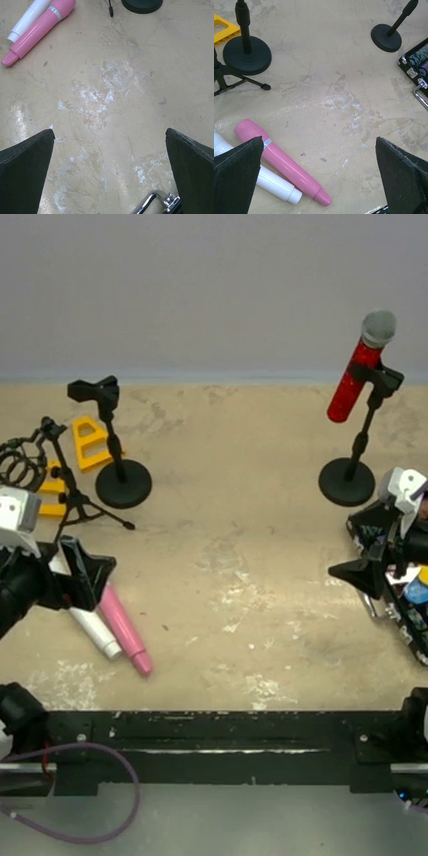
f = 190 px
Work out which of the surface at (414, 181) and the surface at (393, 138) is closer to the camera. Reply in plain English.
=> Out of the surface at (414, 181) and the surface at (393, 138), closest to the camera is the surface at (414, 181).
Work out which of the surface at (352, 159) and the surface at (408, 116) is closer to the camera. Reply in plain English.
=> Out of the surface at (352, 159) and the surface at (408, 116), closest to the camera is the surface at (352, 159).
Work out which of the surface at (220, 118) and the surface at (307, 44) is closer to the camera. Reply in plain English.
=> Out of the surface at (220, 118) and the surface at (307, 44), closest to the camera is the surface at (220, 118).
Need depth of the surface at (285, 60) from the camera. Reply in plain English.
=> The camera is separated from the surface at (285, 60) by 50.3cm.
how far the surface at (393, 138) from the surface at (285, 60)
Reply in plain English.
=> The real-world distance between the surface at (393, 138) and the surface at (285, 60) is approximately 34.8cm.
